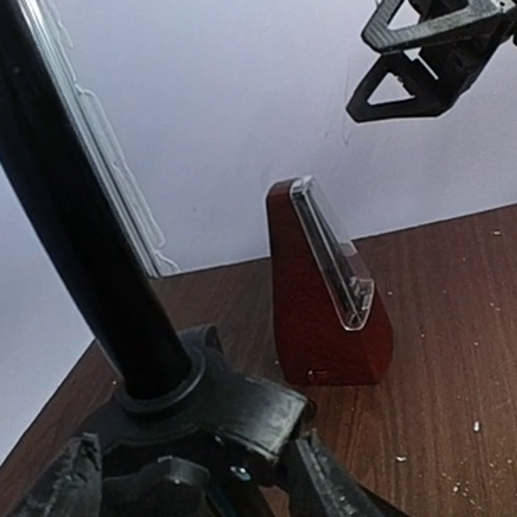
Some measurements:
The camera's distance to the pole near (31, 140) comes out to 9.1cm.
The camera's distance to the tripod hub near (205, 409) comes out to 10.8cm.
The lateral correction needed for the pole near (31, 140) is to the left.
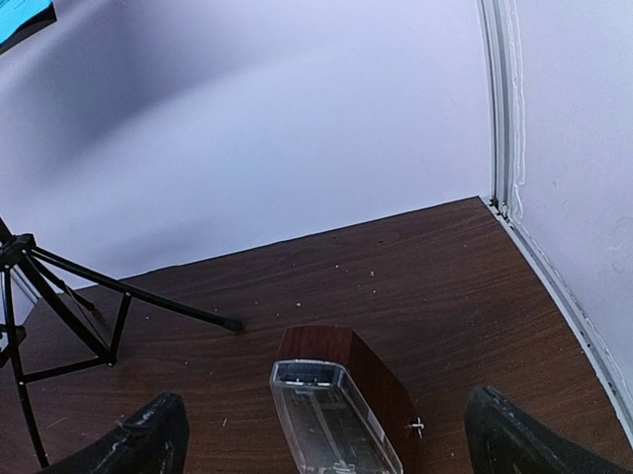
The camera's distance to the metronome near (341, 395) comes out to 14.6cm.
The camera's distance to the tripod legs near (56, 304) comes out to 34.7cm.
The lateral correction needed for the tripod legs near (56, 304) is to the left.
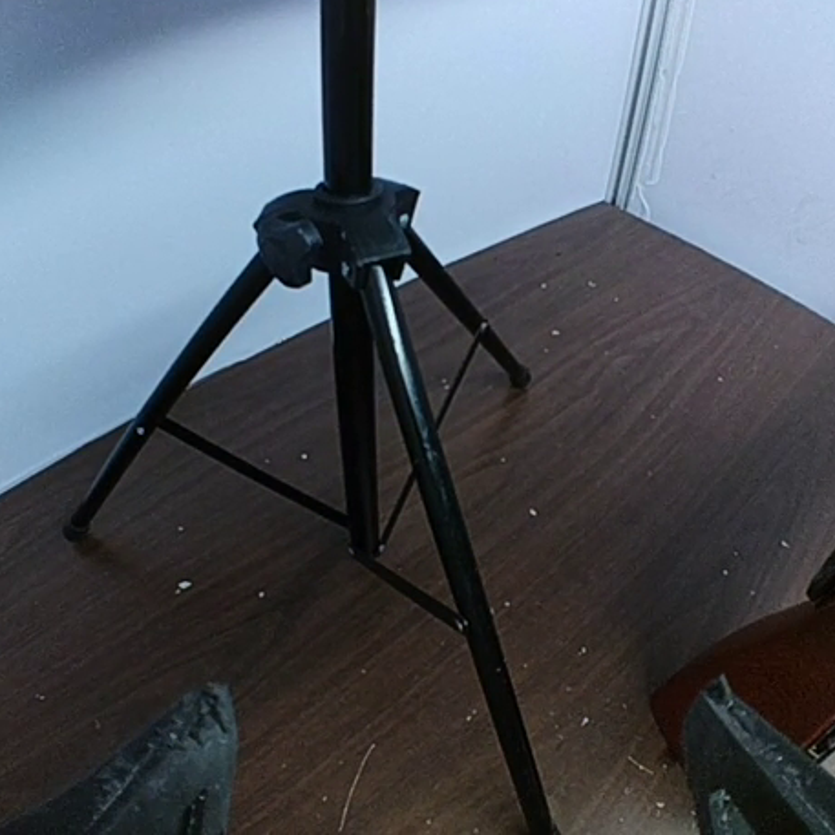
The camera's distance to the tripod hub near (348, 232) comes out to 20.8cm.
The lateral correction needed for the tripod hub near (348, 232) is to the left.
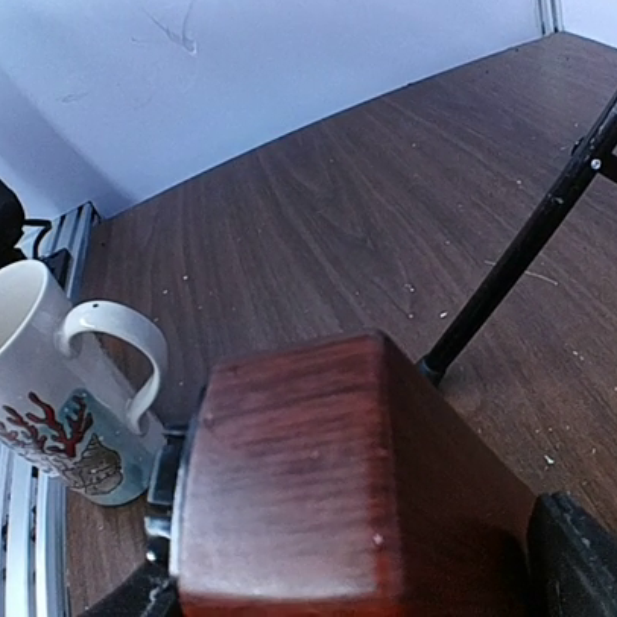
The camera's distance to the mug near (23, 374) comes out to 19.5cm.
The lateral correction needed for the mug near (23, 374) is to the left.
